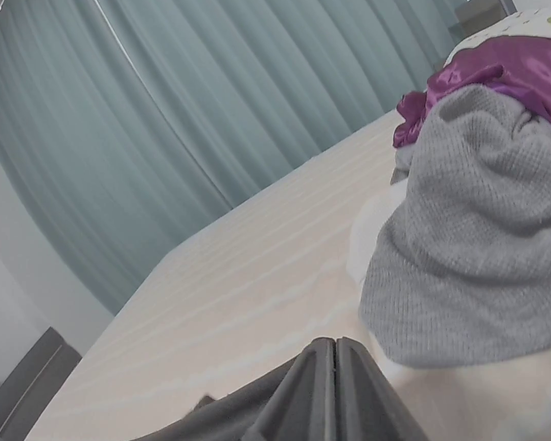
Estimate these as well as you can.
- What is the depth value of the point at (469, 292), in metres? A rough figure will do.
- 0.12 m
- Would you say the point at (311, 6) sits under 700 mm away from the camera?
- No
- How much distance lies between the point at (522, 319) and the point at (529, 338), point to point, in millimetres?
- 10 mm
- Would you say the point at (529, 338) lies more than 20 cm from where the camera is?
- No
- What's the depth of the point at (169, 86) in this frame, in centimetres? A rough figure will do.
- 131 cm
